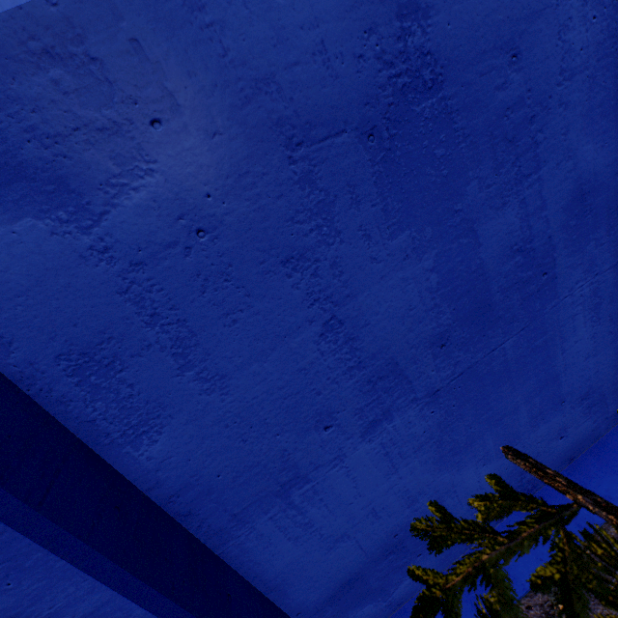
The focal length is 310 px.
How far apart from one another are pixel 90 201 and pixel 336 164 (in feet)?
3.87

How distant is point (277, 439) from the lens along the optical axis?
6.67 feet

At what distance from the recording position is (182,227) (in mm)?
1490

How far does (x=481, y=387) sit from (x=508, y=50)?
232 centimetres

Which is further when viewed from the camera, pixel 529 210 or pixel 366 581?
pixel 366 581

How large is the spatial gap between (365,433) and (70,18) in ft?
8.70

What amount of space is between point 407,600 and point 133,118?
4542mm

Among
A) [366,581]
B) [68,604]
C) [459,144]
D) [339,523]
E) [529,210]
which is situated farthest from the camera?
[366,581]

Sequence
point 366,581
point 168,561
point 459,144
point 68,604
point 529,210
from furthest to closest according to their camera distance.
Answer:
point 366,581
point 529,210
point 459,144
point 168,561
point 68,604

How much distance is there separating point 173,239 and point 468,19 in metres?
1.97

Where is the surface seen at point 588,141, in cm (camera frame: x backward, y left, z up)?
(-221, -200, 120)

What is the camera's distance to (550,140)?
2096 mm

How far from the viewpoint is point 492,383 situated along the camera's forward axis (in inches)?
103

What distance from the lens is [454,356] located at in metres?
2.37

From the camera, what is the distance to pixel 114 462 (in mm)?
1705

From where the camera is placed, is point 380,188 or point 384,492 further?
point 384,492

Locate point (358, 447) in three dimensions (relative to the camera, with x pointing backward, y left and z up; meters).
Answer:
(-2.30, -0.37, -1.03)

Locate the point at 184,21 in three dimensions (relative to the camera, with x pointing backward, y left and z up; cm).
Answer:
(-128, 51, 119)

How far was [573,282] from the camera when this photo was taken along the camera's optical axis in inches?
102

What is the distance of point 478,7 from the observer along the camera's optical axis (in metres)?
1.67

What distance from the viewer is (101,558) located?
134cm

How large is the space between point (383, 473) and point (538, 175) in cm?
248

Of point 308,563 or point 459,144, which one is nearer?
point 459,144
